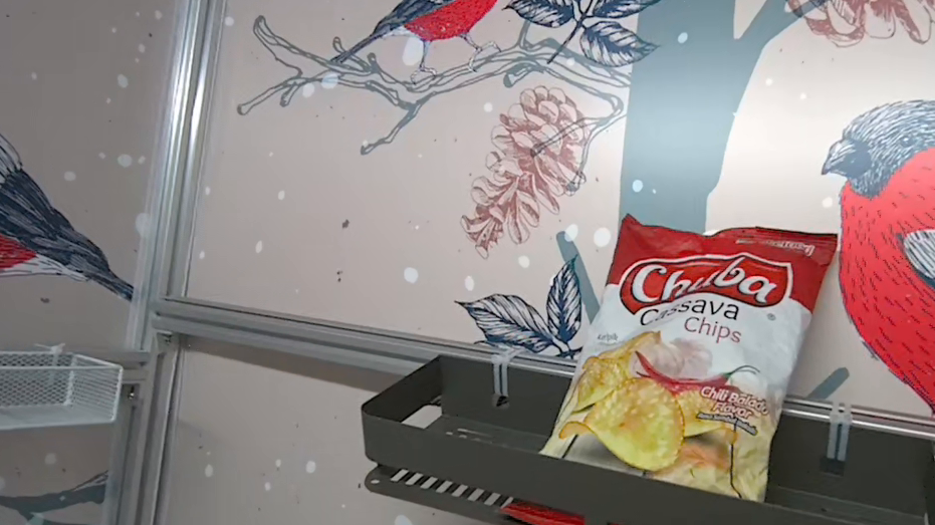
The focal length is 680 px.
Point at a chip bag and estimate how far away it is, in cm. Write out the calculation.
Location: (689, 357)
Edges: (596, 317), (789, 374)
Apparent span = sqrt((789 - 596)^2 + (374 - 317)^2) = 201 px
True span ≈ 15.7 cm
Depth = focal length * true span / apparent span = 680 * 15.7 / 201 = 53.1 cm
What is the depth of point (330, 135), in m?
0.756
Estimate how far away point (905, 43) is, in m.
0.551
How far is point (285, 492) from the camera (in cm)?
74.9
